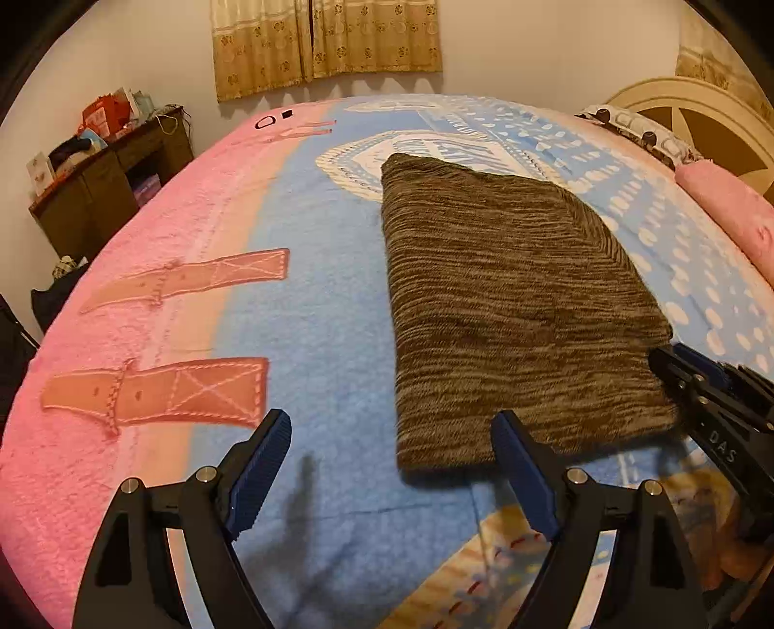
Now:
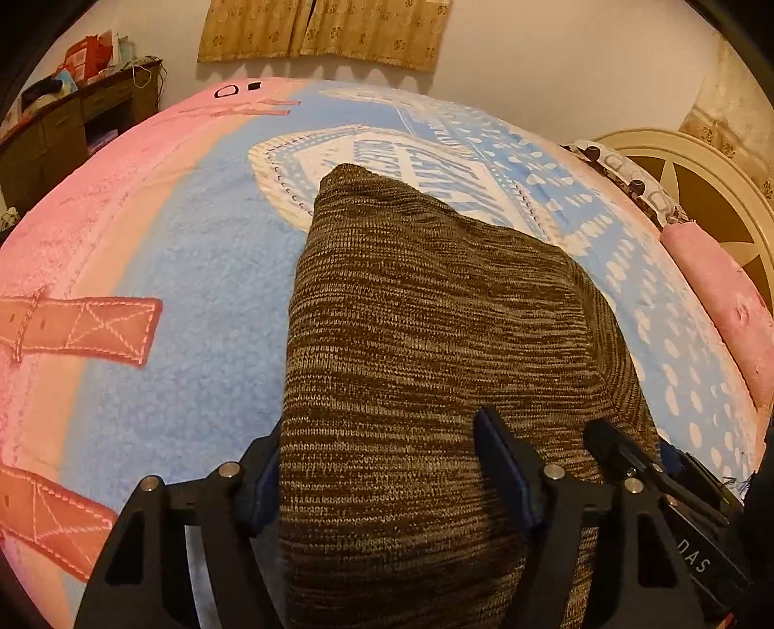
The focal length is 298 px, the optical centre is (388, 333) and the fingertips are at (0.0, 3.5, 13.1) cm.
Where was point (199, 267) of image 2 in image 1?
[305, 231]
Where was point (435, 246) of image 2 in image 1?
[461, 188]
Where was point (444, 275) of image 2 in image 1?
[469, 200]
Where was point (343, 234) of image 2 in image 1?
[406, 188]
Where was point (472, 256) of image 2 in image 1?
[486, 191]
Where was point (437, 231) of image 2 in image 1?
[461, 181]
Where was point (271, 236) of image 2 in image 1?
[353, 207]
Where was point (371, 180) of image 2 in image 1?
[414, 159]
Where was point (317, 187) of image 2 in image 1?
[377, 173]
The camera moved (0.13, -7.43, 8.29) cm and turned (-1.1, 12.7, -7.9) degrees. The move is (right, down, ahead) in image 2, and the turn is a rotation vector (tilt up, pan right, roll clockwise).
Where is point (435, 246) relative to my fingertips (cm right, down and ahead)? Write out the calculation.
In image 1: (461, 188)
Lens distortion: too large to triangulate
Depth by eye: about 14.4 cm
Right of the camera: about 2.3 cm
Down from the camera: about -4.4 cm
From the fingertips = (right, down, depth) - fingertips = (2.3, -4.4, 14.4) - (0.0, 3.5, 13.1) = (2.3, -7.9, 1.3) cm
Between the fingers? no
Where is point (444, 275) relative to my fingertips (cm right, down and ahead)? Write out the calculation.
In image 1: (469, 200)
Lens distortion: too large to triangulate
Depth by eye: about 13.5 cm
Right of the camera = (x - centre x) * depth / focal length = (444 - 388) * 13.5 / 298 = 2.5 cm
Down from the camera = (y - centre y) * depth / focal length = (275 - 333) * 13.5 / 298 = -2.6 cm
From the fingertips = (right, down, depth) - fingertips = (2.5, -2.6, 13.5) - (0.0, 3.5, 13.1) = (2.5, -6.1, 0.4) cm
Between the fingers? no
